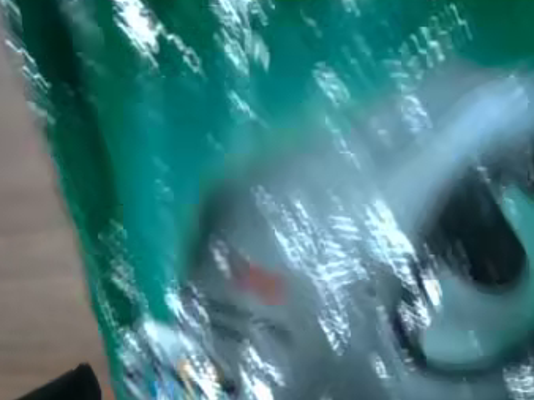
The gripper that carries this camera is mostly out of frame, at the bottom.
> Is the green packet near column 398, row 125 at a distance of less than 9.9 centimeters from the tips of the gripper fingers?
yes
